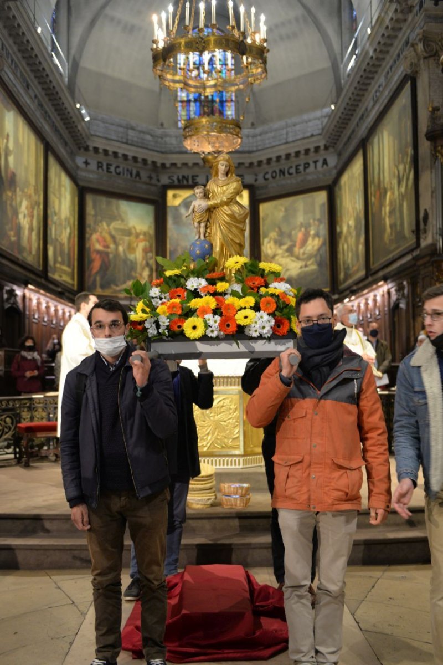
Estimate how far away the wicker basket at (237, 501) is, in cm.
607.4
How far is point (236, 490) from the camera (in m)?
6.074
